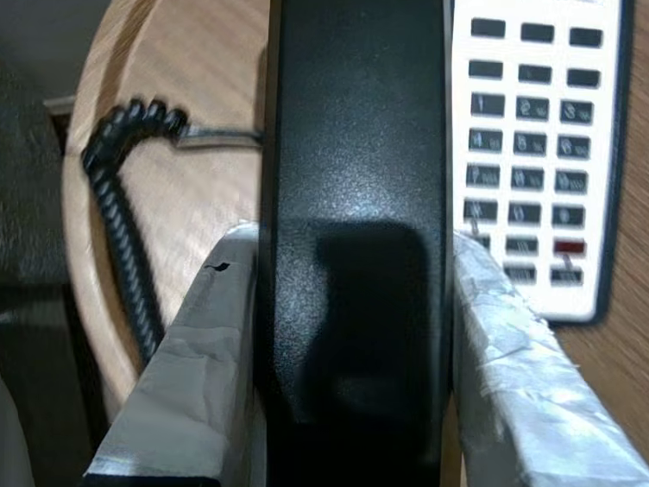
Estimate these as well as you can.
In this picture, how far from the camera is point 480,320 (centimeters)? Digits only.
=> 8.7
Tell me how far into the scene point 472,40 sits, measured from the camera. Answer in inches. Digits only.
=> 9.9
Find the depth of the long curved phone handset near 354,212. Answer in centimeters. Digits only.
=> 9.6
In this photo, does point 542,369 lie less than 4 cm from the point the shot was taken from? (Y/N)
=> N
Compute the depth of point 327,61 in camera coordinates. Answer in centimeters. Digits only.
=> 10.1
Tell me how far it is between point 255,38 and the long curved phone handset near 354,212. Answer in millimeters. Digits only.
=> 219
